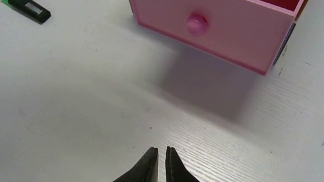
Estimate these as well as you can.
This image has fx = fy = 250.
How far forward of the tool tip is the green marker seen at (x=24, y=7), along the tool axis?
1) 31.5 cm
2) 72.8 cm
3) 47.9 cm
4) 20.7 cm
1) 31.5 cm
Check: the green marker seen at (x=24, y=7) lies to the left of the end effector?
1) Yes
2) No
1) Yes
